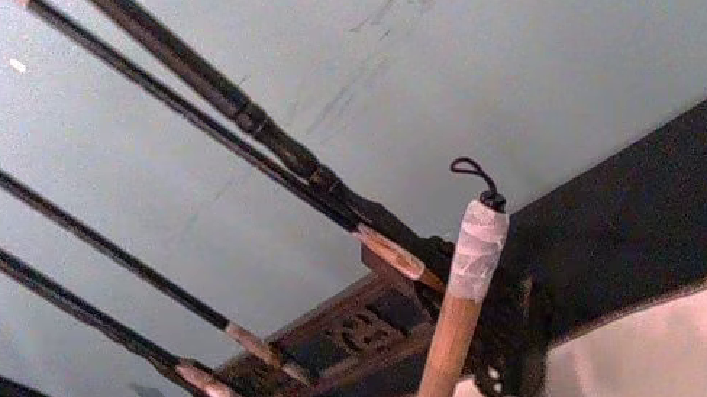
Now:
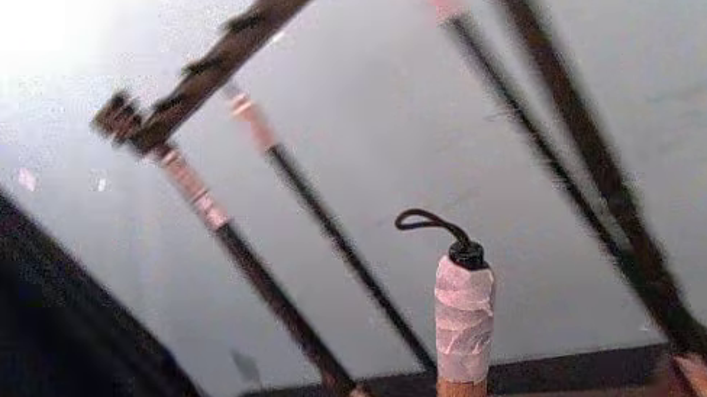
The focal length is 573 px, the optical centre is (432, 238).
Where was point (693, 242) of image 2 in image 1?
[443, 144]
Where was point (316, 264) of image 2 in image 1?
[161, 273]
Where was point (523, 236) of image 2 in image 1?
hidden
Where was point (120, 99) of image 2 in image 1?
out of view
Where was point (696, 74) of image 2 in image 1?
out of view
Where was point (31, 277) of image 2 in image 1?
out of view
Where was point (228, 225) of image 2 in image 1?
out of view
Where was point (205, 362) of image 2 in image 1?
out of view
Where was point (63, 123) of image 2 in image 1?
out of view
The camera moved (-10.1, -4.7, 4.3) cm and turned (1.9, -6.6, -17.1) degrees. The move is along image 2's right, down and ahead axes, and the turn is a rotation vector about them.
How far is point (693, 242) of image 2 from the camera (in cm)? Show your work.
Same point in image 1: (443, 144)
Lens distortion: small
Without the rotation = (443, 144) rotated by (-1.9, 6.6, 17.1) degrees = (533, 179)
Disparity in x = 533 - 693 = -160 px
Pixels from centre = 533 - 432 = 101 px
Depth = (focal length * move right - pixels from centre * move ahead) / disparity = (573 * (-10.1) - 101 * 4.3) / (-160) = (-5787.3 - 434.3) / (-160) = -6221.6 / (-160) = 38.9 cm
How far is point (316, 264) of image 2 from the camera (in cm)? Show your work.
Same point in image 1: (161, 273)
Lens distortion: small
Without the rotation = (161, 273) rotated by (-1.9, 6.6, 17.1) degrees = (236, 222)
Disparity in x = 236 - 316 = -80 px
Pixels from centre = 236 - 432 = -196 px
Depth = (focal length * move right - pixels from centre * move ahead) / disparity = (573 * (-10.1) - (-196) * 4.3) / (-80) = (-5787.3 - (-842.8)) / (-80) = -4944.5 / (-80) = 61.8 cm
